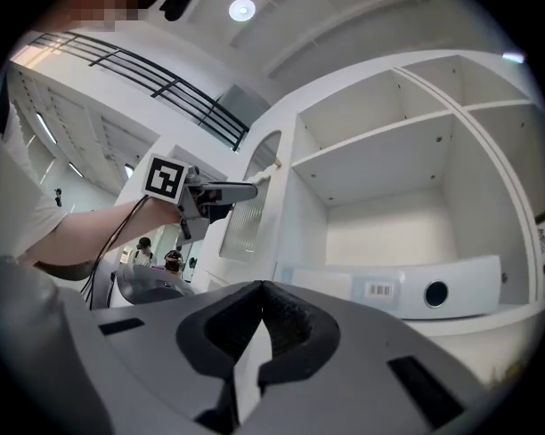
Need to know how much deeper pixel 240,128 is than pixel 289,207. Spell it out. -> one hundred eighty-eight centimetres
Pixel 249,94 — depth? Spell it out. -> two hundred fifty-five centimetres
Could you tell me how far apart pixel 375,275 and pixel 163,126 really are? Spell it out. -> two hundred one centimetres
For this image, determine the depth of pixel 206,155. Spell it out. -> one hundred forty-seven centimetres
